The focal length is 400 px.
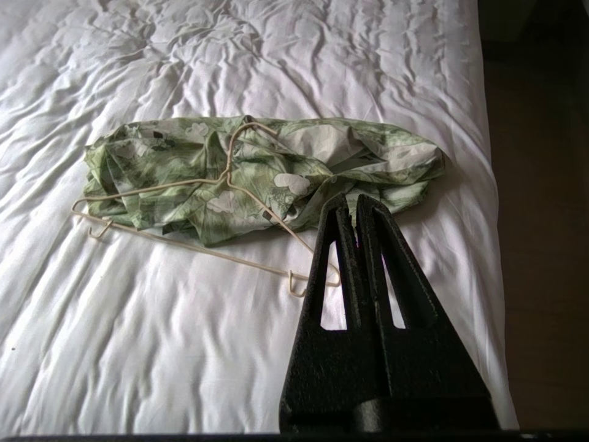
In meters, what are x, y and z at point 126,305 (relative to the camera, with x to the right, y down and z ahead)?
(-0.220, 0.111, 0.534)

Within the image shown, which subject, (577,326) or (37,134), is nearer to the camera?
(37,134)

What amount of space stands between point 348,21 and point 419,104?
0.981 ft

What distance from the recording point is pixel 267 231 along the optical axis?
1.932 feet

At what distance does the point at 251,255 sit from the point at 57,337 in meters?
0.26

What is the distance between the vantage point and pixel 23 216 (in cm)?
61.2

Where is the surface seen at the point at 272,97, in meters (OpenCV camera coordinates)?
(-0.040, -0.230, 0.746)

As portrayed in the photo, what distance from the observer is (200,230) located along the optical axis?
554 millimetres

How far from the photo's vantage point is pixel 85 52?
0.83m

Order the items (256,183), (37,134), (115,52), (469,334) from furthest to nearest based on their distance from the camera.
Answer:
(115,52)
(37,134)
(256,183)
(469,334)

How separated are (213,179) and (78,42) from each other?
1.678ft

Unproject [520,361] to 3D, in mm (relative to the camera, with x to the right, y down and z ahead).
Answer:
(680, 422, 1128)

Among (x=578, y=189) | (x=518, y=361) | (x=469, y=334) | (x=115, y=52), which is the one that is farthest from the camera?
(x=578, y=189)

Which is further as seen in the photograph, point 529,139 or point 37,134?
point 529,139

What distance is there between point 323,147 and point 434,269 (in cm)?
25.0

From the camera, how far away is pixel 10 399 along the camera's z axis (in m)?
0.48

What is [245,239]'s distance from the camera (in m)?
0.58

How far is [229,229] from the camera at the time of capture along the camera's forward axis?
55.7cm

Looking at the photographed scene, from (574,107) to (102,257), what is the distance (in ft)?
6.17

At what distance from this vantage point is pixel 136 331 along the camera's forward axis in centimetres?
51.5

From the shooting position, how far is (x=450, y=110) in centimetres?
73.0

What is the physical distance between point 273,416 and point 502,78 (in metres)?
1.89
